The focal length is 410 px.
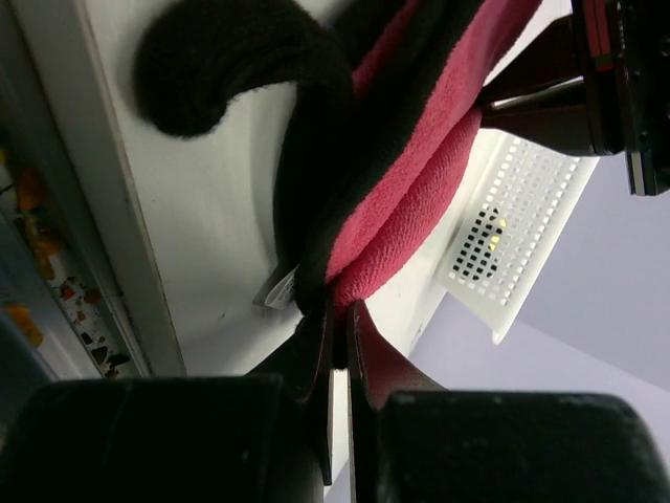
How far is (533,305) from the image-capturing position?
2.878 feet

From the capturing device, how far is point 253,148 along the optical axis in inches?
3.73

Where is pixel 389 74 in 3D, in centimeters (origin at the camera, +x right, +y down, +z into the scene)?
(1.2, -4.6, 10.4)

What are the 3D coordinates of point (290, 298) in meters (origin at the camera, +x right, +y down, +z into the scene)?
(-0.019, 0.014, 0.149)

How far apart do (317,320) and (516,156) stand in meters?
0.45

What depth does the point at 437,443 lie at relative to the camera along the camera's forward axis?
0.03m

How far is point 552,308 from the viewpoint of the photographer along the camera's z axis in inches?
33.62

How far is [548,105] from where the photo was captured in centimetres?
16.6

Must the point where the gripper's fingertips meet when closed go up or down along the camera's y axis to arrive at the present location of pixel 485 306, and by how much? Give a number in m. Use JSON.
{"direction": "down", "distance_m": 0.040}

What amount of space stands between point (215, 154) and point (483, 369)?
856 millimetres

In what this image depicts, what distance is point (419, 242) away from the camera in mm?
163

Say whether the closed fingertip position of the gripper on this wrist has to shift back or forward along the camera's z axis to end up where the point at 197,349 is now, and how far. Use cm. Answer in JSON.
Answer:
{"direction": "back", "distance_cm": 3.7}

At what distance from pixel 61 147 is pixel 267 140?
0.04 m

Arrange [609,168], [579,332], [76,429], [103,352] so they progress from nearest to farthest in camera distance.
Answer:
[76,429], [103,352], [609,168], [579,332]

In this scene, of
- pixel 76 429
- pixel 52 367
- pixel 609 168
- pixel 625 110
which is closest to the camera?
pixel 76 429

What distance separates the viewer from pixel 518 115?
7.08 inches

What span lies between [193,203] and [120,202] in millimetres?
15

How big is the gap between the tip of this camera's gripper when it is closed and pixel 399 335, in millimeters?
377

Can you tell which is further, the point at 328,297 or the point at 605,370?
the point at 605,370

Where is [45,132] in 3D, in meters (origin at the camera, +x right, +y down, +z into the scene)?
(-0.052, -0.022, 0.072)

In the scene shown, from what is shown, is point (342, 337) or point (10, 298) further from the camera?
point (342, 337)

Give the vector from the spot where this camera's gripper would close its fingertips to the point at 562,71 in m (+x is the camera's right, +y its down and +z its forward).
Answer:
(0.084, -0.088, 0.003)

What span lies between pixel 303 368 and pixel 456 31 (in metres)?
0.09

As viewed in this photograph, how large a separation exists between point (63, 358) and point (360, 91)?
96 millimetres

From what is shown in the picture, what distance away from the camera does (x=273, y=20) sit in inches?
2.65

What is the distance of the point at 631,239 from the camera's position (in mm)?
697

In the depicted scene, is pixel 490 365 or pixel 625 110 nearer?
pixel 625 110
